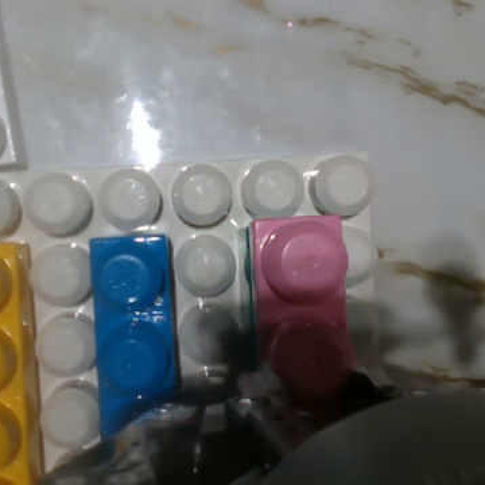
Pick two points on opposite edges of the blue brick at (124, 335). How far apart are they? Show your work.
Actual span: about 3.1 cm
Endpoints: (96, 337), (174, 333)
Span in pixels = sqrt((174 - 96)^2 + (337 - 333)^2) = 78 px
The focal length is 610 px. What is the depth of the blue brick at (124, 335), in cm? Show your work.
Distance = focal length * actual span / span in pixels = 610 * 3.1 / 78 = 24.2 cm
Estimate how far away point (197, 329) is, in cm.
23.2
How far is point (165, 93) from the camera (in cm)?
29.9
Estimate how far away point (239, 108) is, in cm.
30.1
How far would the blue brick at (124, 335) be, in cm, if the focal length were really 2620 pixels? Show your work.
Distance = focal length * actual span / span in pixels = 2620 * 3.1 / 78 = 104.1 cm
